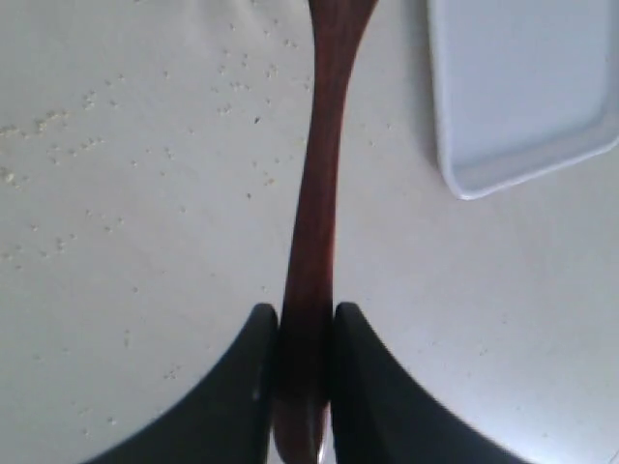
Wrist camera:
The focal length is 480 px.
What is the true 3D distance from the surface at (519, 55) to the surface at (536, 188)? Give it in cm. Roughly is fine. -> 11cm.
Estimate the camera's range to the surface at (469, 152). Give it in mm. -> 349mm.
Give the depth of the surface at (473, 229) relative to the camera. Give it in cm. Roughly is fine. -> 37cm.
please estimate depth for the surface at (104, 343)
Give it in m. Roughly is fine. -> 0.27m.
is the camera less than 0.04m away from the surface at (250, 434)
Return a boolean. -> False
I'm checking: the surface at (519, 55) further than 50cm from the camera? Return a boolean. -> False
